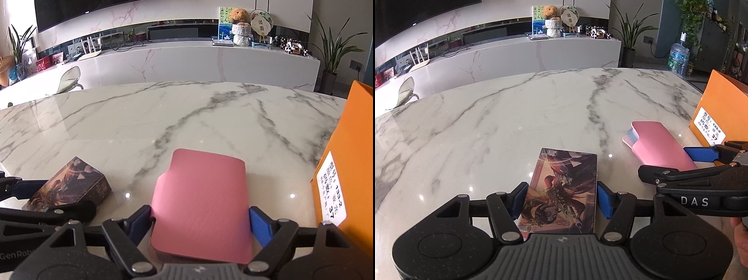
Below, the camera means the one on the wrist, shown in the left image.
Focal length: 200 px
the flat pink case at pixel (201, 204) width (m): 0.07
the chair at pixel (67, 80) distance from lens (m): 1.07
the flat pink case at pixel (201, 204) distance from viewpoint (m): 0.13
